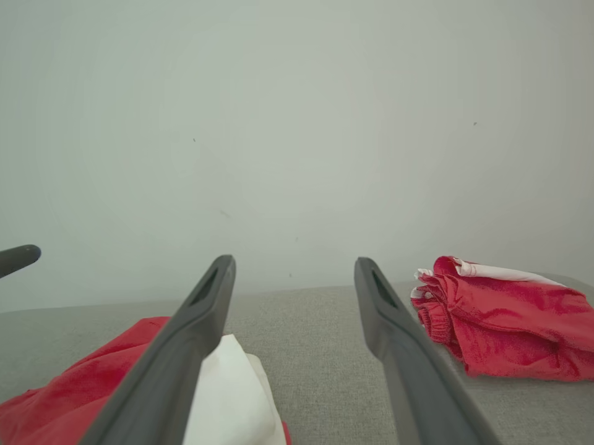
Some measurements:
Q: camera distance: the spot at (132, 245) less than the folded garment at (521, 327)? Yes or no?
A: No
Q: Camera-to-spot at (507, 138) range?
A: About 592 millimetres
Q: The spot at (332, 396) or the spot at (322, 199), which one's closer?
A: The spot at (332, 396)
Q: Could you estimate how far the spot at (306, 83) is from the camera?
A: About 613 millimetres
